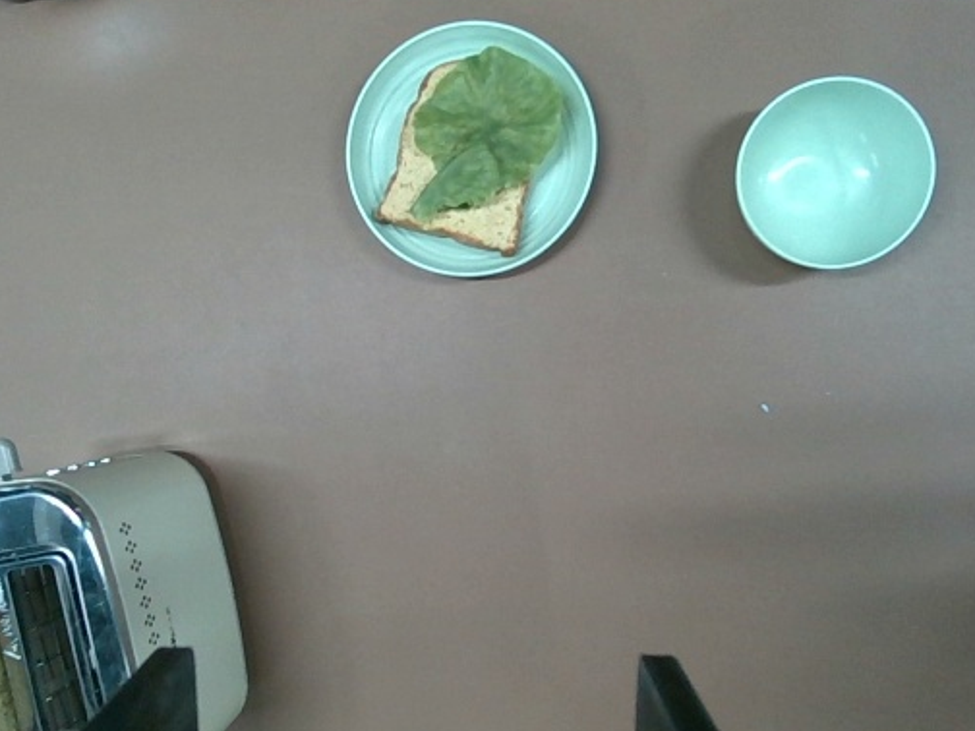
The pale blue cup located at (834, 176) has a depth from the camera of 22.2 inches.
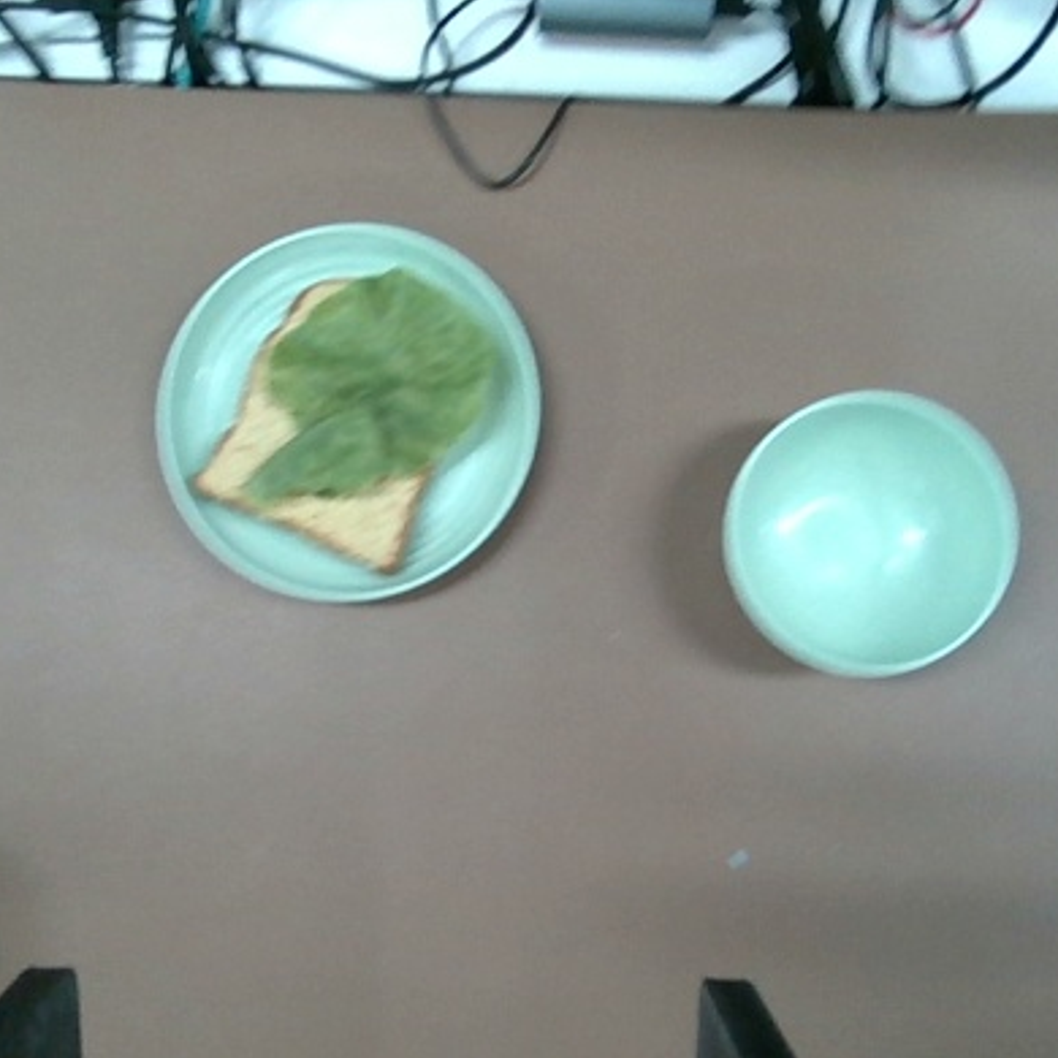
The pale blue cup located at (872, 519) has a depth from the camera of 21.2 inches.
